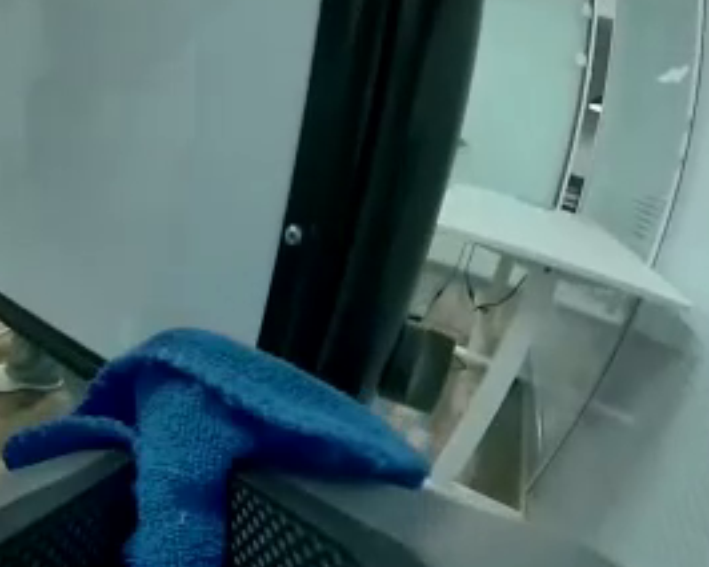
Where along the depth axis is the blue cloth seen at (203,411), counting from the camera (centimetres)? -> Roughly 9.2 centimeters from the viewpoint.
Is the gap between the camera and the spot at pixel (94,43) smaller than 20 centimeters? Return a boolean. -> True
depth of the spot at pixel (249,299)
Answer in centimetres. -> Looks like 12.4 centimeters.
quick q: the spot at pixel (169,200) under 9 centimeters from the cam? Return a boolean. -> False
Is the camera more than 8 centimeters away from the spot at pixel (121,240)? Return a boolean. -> True
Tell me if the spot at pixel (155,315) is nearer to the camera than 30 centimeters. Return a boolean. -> True
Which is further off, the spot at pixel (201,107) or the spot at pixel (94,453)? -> It's the spot at pixel (201,107).
